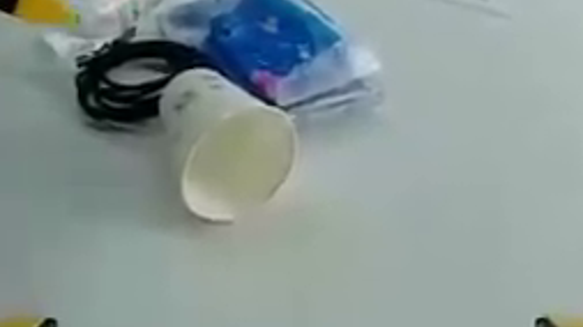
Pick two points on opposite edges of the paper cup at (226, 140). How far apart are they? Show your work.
Real span ≈ 6.8 cm
Edges: (173, 155), (291, 124)
Span in the image = sqrt((291 - 173)^2 + (155 - 124)^2) = 122 px
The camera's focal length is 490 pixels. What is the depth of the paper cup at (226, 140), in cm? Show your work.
Depth = focal length * real span / span in the image = 490 * 6.8 / 122 = 27.3 cm
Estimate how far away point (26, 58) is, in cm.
42.6
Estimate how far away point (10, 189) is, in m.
0.291
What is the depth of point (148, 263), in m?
0.255
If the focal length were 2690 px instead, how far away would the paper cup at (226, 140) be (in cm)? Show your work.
Depth = focal length * real span / span in the image = 2690 * 6.8 / 122 = 149.9 cm
